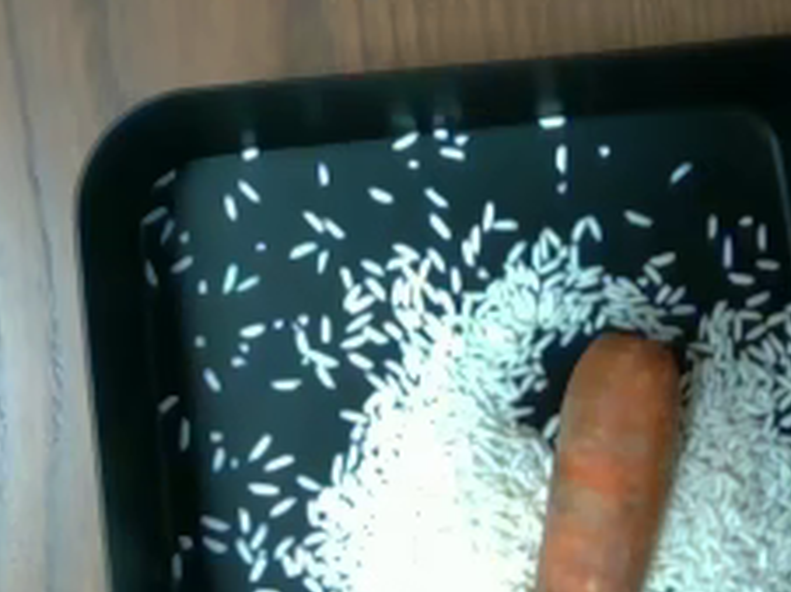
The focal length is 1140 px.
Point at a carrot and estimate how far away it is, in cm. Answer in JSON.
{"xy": [624, 390], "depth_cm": 26.5}
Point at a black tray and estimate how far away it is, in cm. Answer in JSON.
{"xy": [764, 110], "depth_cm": 30.0}
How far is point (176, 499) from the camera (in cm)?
26.8
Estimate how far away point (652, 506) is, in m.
0.266
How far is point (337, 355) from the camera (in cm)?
27.7
